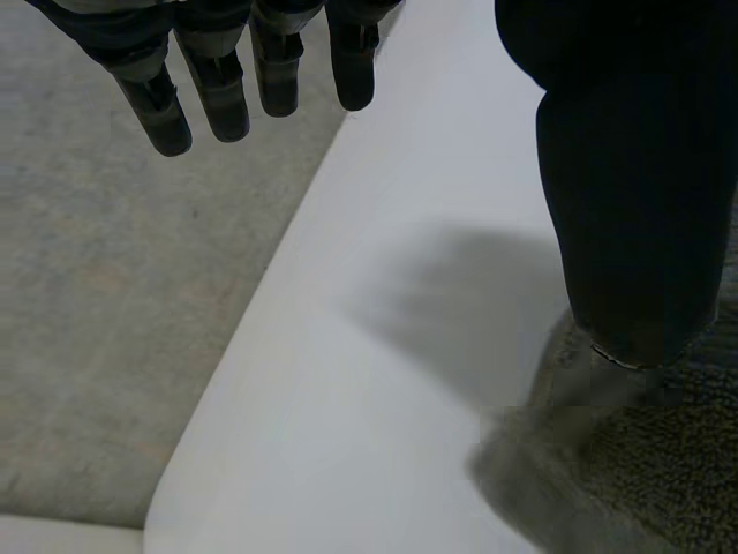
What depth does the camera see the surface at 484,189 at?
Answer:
The surface at 484,189 is at a depth of 27.6 cm.
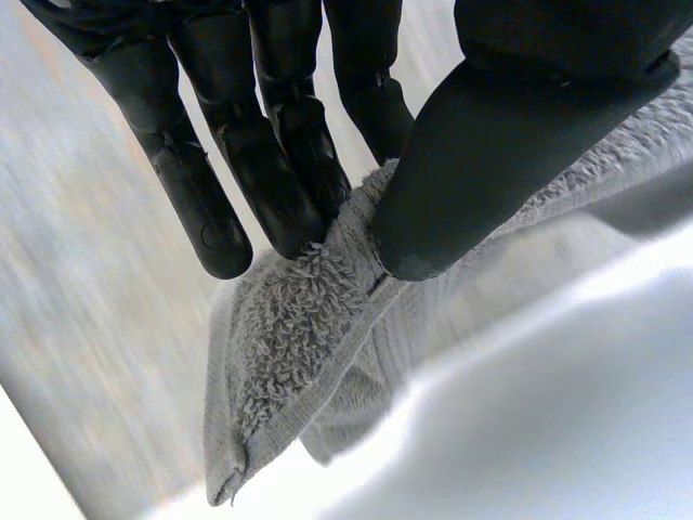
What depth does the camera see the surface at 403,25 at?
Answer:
The surface at 403,25 is at a depth of 58.7 cm.
